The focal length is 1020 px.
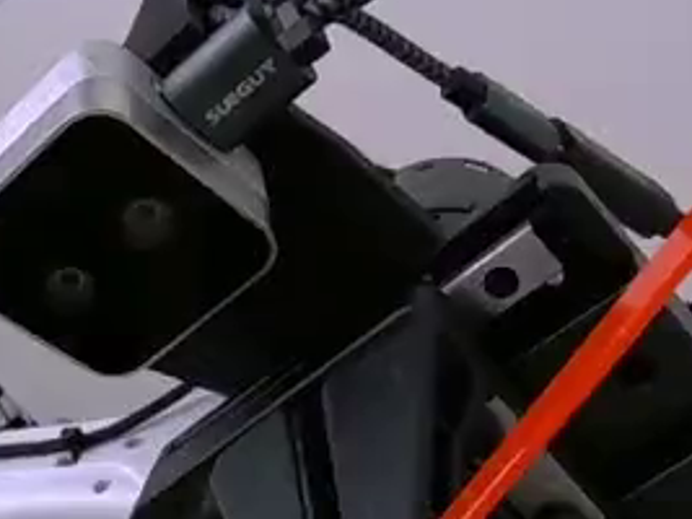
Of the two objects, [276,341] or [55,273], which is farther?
[276,341]

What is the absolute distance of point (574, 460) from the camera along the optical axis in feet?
0.56

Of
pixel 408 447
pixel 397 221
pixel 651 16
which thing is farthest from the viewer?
pixel 651 16

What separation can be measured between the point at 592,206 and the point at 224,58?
63 millimetres

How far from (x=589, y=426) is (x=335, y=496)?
0.152ft

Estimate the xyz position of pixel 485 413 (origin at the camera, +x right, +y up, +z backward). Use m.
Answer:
(0.021, -0.023, -0.154)

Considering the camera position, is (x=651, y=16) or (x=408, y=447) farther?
(x=651, y=16)

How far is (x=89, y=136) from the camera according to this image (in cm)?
14.2

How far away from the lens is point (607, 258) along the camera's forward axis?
0.17 m

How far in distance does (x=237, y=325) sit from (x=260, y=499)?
3.8 cm

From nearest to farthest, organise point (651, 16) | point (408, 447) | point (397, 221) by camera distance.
point (408, 447) < point (397, 221) < point (651, 16)

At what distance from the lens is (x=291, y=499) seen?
0.15 m

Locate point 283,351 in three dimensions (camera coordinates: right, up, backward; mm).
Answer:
(-12, -17, -188)

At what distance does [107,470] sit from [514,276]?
186mm

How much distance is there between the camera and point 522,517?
160 mm

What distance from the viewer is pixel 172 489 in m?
0.18

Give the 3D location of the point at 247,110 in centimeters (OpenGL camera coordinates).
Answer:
(-1.5, 2.3, -15.4)

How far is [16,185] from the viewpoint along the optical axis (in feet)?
0.47

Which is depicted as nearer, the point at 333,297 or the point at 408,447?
the point at 408,447

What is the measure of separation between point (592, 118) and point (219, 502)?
72.1 centimetres

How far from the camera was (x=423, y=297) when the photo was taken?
16.8 cm

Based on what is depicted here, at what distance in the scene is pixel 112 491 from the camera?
304 mm

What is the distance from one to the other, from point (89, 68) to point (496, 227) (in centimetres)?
7.1
